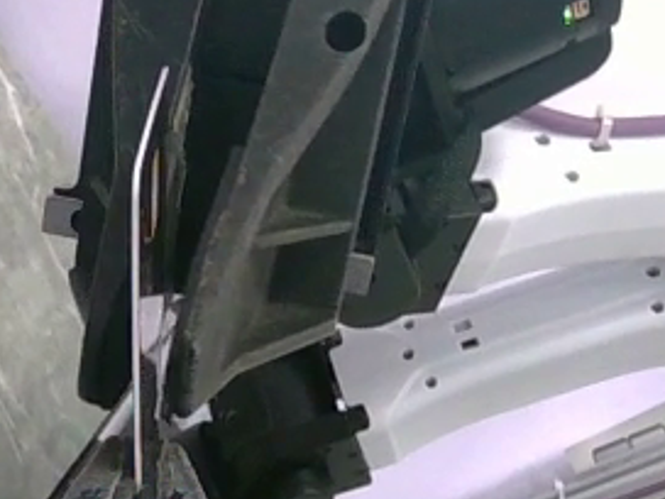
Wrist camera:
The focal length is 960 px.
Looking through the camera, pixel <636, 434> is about 32.4 inches away.
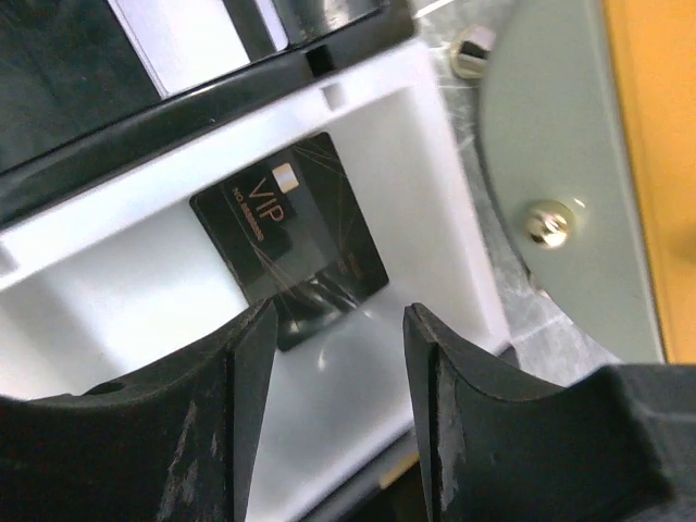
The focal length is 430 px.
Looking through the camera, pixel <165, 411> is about 2.5 inches away.
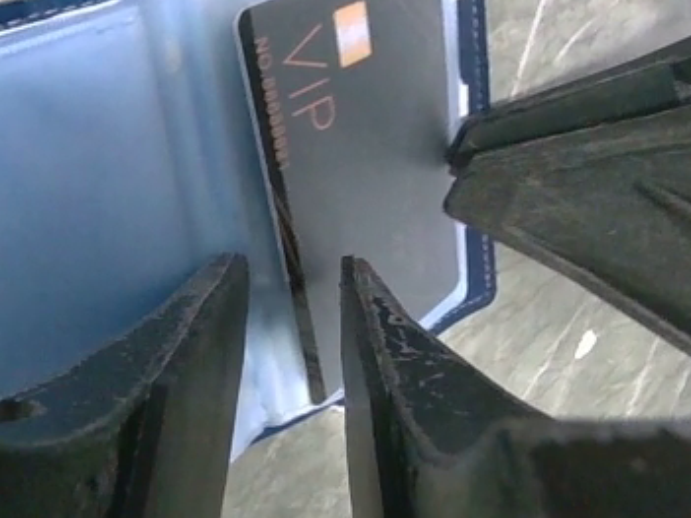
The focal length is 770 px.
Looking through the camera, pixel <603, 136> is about 5.5 inches away.
